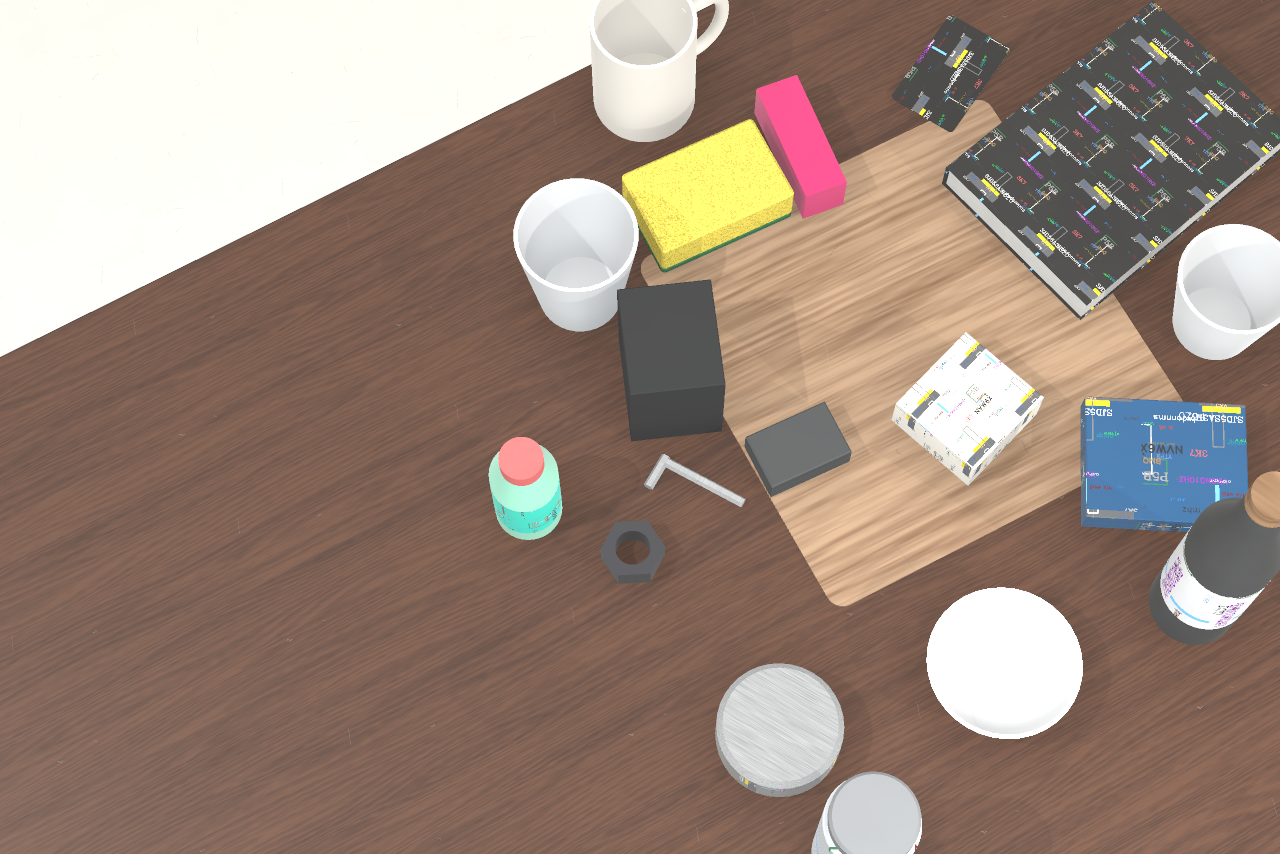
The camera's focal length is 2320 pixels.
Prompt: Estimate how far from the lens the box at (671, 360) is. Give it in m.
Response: I'd estimate 1.57 metres.

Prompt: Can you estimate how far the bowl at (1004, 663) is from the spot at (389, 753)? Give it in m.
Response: About 0.42 metres.

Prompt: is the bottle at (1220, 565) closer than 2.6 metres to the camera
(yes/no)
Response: yes

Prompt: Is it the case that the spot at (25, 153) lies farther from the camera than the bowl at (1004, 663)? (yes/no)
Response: yes

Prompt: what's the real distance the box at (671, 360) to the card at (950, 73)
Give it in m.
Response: ~0.35 metres

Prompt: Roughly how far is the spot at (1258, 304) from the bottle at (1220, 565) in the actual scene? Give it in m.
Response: I'd say 0.28 metres.

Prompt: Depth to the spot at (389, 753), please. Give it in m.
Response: The spot at (389, 753) sits about 1.57 metres away.

